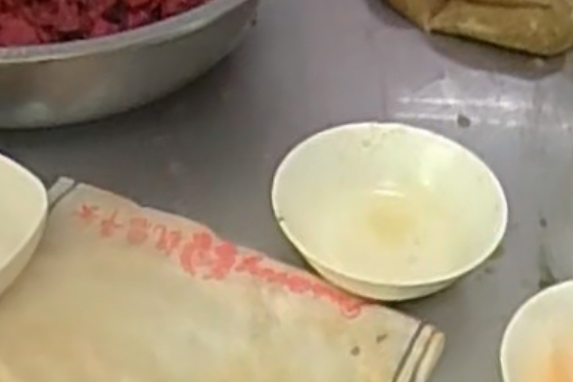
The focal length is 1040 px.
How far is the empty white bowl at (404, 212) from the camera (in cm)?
66.6
